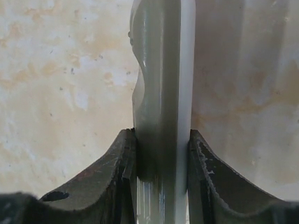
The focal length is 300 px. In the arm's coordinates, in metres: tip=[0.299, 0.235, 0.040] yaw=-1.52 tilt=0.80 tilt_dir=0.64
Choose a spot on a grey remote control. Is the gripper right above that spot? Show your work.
Grey remote control: at (162, 65)
Where the gripper would land: (186, 122)
Offset right in the image: about 0.013 m (measured parallel to the ground, though from here the point appears left of the landing spot)
Offset up in the image: about 0.039 m
Image right, in the arm's axes = (cos(yaw), sin(yaw)) = (cos(-1.52), sin(-1.52)) = (0.051, -0.999)
Image up, in the arm's axes = (-sin(yaw), cos(yaw)) = (0.999, 0.051)
Move = offset right * image right + offset up * image up = 0.013 * (0.051, -0.999) + 0.039 * (0.999, 0.051) = (0.040, -0.011) m
Goal = tip + move = (0.299, 0.235) + (0.040, -0.011) = (0.339, 0.224) m
Distance to move = sqrt(0.040^2 + (-0.011)^2) = 0.041 m
Lined up (within 0.02 m)? 0.041 >= 0.02, so no
